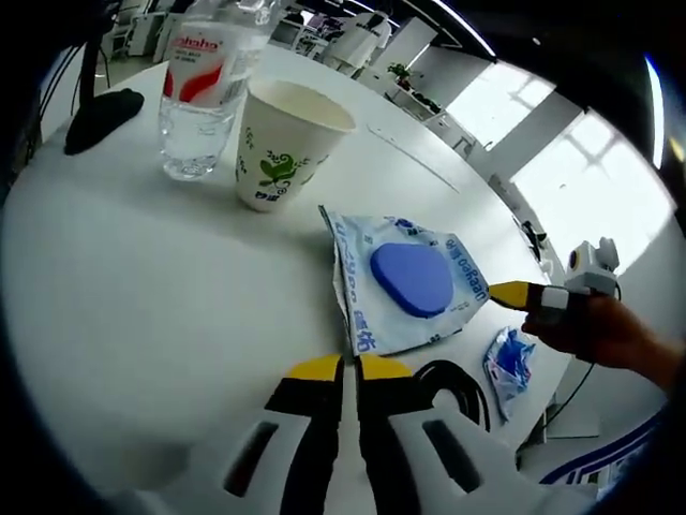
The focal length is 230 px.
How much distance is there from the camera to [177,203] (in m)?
0.118

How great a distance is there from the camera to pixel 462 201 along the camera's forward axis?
1.592 ft

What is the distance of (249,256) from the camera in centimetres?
13.3

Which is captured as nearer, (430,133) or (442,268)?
(442,268)

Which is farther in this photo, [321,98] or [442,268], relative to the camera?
[442,268]

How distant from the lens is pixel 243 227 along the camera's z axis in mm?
141

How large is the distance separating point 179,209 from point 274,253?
0.076m

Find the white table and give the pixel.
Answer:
(149, 290)

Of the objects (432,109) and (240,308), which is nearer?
(240,308)

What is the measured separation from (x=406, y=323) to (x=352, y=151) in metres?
0.235

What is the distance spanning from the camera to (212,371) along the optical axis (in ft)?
0.287

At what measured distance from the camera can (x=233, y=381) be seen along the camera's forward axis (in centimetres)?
9.1

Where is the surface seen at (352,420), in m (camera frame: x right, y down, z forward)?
(0.001, 0.099, 0.111)

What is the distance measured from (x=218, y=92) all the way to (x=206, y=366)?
0.469 feet

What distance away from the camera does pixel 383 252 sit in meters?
0.184

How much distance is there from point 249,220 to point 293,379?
11.0 centimetres

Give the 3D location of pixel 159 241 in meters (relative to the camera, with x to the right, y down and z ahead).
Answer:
(-0.116, -0.009, 0.101)

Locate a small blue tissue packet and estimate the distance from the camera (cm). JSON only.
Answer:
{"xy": [508, 358], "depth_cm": 22.9}

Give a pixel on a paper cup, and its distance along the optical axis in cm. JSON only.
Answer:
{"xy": [281, 144], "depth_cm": 10.6}

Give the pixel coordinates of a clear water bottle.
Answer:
(204, 92)

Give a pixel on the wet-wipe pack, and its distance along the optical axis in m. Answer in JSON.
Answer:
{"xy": [402, 285], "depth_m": 0.177}

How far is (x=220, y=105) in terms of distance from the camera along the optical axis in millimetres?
91
